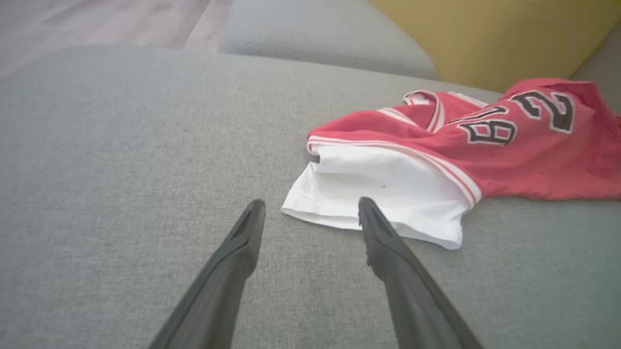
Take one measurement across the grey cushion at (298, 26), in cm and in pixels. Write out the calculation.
Actual size ≈ 52.0 cm
Edges: (227, 17), (414, 41)
Size in pixels = √((414 − 227)² + (41 − 17)²) = 189 px
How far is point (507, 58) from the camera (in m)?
0.538
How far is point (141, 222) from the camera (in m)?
0.152
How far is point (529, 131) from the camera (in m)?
0.224
